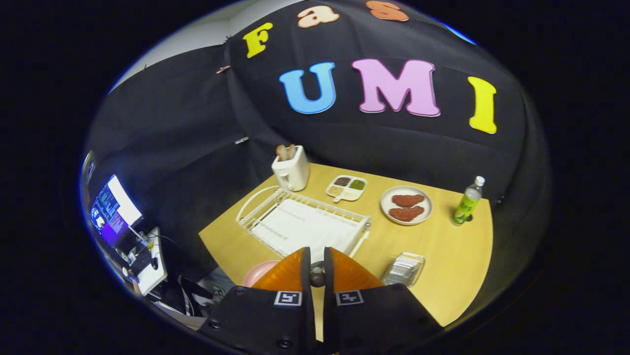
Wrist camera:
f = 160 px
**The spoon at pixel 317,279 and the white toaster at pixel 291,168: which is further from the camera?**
the white toaster

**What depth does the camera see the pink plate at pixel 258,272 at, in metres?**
0.396m

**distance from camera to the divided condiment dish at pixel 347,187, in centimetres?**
69.1cm

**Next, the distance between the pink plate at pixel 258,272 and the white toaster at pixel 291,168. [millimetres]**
472mm

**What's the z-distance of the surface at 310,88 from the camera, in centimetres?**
66.3cm

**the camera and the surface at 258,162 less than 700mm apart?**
no

